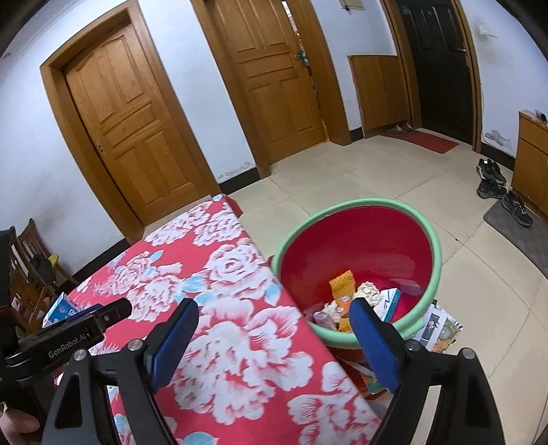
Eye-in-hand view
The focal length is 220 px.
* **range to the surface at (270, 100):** 1.80m
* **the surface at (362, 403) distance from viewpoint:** 0.12m
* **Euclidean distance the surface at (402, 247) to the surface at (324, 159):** 1.65m
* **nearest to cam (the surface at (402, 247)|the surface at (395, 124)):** the surface at (402, 247)
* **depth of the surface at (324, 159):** 1.86m
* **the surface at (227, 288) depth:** 0.27m
